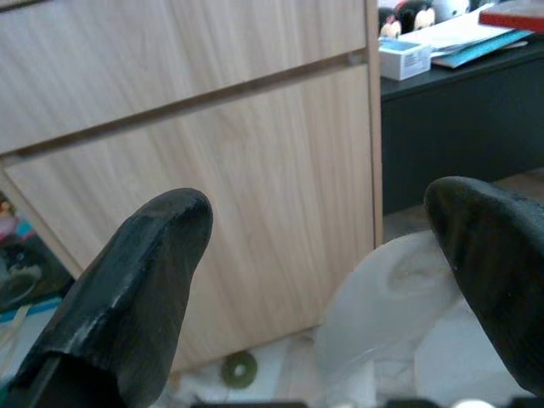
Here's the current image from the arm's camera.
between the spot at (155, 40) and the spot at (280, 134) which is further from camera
The spot at (280, 134).
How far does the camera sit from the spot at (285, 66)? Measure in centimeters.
50.8 cm.
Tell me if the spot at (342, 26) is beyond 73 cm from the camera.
No.
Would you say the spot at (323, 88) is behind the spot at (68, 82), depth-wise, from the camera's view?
Yes.
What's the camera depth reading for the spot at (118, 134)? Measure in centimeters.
50.2 cm.
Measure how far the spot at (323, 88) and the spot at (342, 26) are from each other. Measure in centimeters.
9.0 cm.
